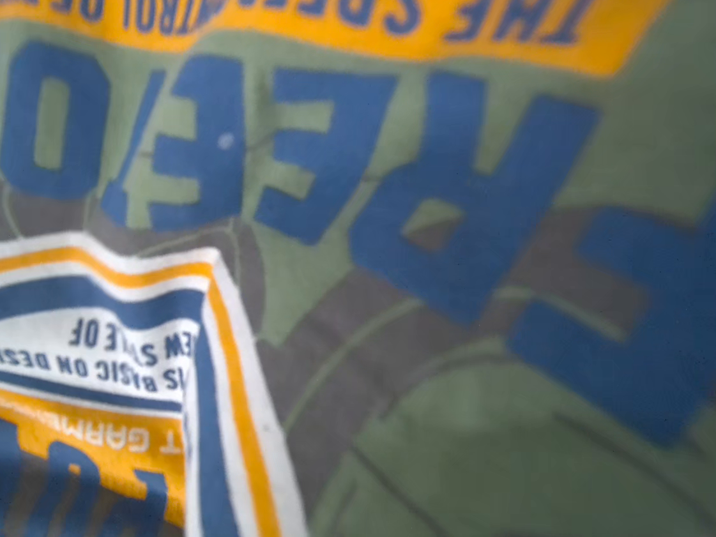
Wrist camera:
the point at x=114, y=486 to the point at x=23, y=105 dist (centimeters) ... 8.7
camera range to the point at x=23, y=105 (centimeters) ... 7.7
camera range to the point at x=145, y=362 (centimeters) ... 8.9
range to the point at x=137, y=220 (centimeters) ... 8.0
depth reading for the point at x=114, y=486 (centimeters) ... 9.8
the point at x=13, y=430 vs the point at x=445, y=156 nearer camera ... point at x=445, y=156
